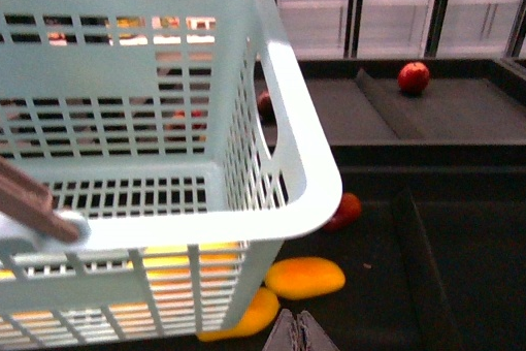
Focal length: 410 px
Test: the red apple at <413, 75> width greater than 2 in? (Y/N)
Y.
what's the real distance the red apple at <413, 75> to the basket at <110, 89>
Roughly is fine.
44 in.
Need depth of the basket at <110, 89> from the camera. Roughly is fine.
15 in.
